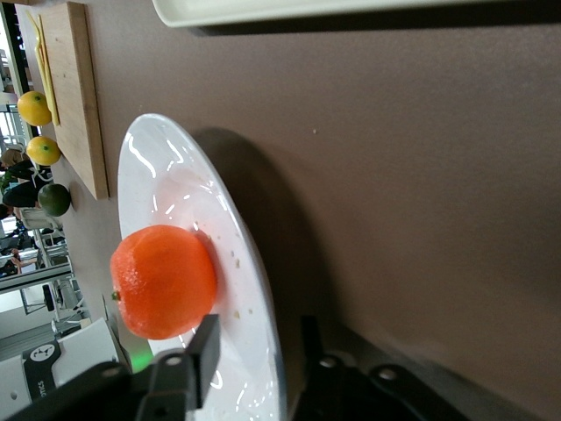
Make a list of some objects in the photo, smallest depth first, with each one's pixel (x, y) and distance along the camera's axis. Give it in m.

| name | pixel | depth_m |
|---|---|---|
| orange tangerine | [164, 277] | 0.198 |
| white plate | [165, 176] | 0.229 |
| wooden cutting board | [78, 133] | 0.477 |
| yellow tongs | [40, 50] | 0.579 |
| yellow lemon | [32, 107] | 0.708 |
| yellow lemon | [43, 150] | 0.763 |

